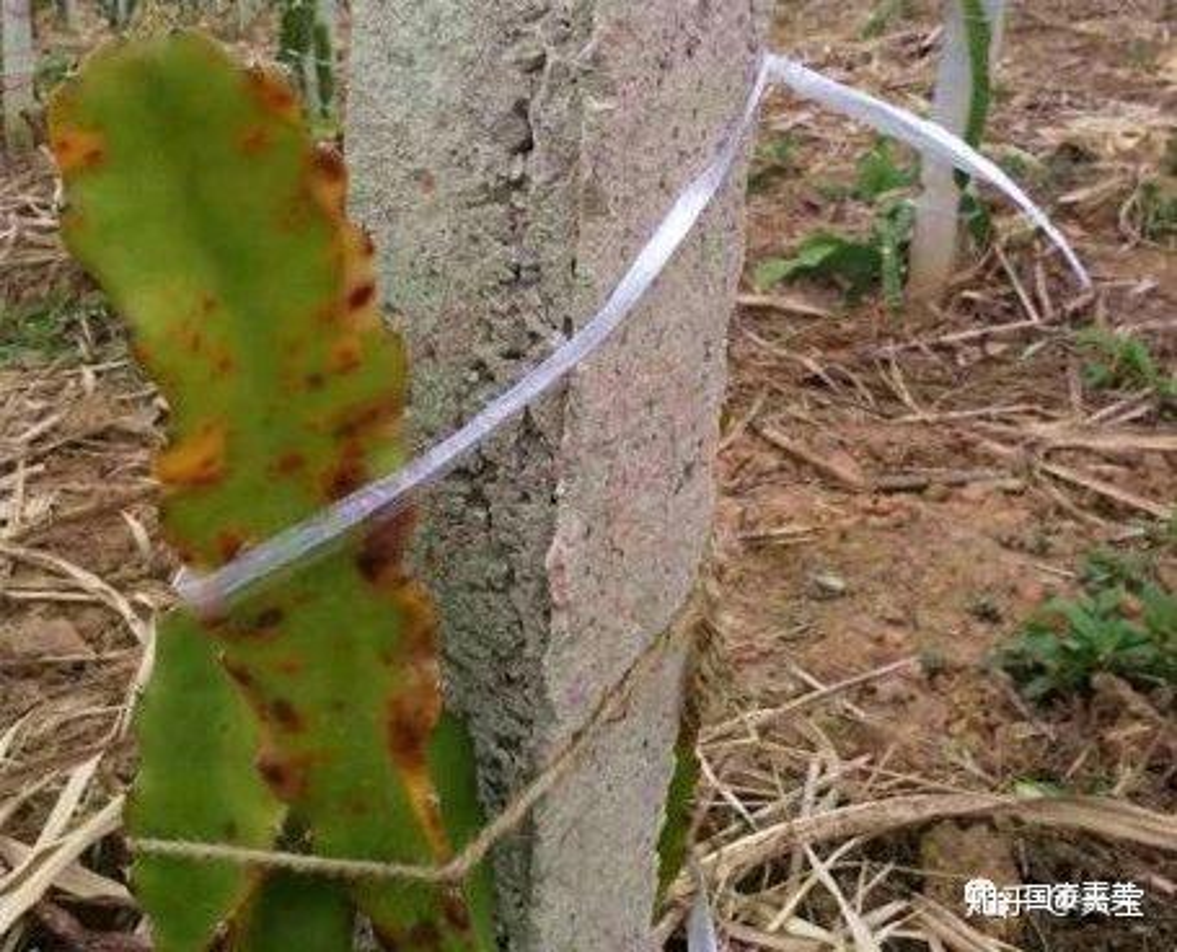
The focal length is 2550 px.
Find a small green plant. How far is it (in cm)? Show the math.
Pixel: (860, 252)
Endpoints: (766, 288), (914, 169)
Span in pixels = √((914 − 766)² + (288 − 169)²) = 190 px
Real span ≈ 19.0 cm
Distance = focal length × real span / span in pixels = 2550 × 19.0 / 190 = 255.0 cm
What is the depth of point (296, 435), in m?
1.127
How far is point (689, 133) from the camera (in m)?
1.181
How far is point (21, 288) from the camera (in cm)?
251.5
